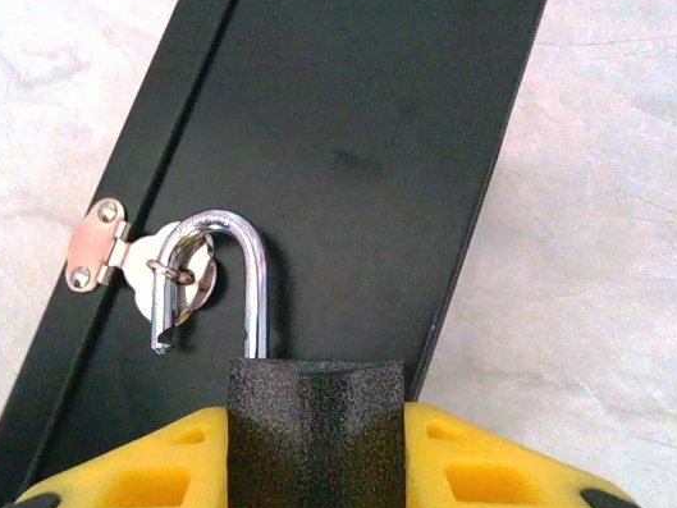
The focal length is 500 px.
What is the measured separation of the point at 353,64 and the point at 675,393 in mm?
219

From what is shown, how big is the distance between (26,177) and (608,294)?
379 millimetres

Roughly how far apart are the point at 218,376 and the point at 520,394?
187 mm

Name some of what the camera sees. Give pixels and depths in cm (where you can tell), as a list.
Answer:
- hasp ring (177,265)
- black box (365,105): 12.5 cm
- padlock (314,444): 8.5 cm
- shackle (250,239): 11.3 cm

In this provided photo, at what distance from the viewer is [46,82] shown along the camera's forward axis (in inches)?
14.31

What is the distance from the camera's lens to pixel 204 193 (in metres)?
0.127

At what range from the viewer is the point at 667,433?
0.781 ft

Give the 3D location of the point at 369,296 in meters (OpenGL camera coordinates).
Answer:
(0.007, -0.009, -0.111)

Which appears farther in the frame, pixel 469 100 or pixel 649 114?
pixel 649 114

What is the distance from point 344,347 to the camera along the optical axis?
10.9 cm

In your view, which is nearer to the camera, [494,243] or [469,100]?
[469,100]

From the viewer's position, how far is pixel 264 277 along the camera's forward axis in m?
0.110

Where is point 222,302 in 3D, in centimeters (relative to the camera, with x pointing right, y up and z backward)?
(-2.8, -1.2, -11.8)

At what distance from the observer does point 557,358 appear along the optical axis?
0.832 ft

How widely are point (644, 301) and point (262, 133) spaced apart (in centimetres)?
21.4

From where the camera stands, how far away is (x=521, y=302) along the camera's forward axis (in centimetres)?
26.2

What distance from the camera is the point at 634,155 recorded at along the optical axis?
10.45 inches

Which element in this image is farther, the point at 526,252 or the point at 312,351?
the point at 526,252
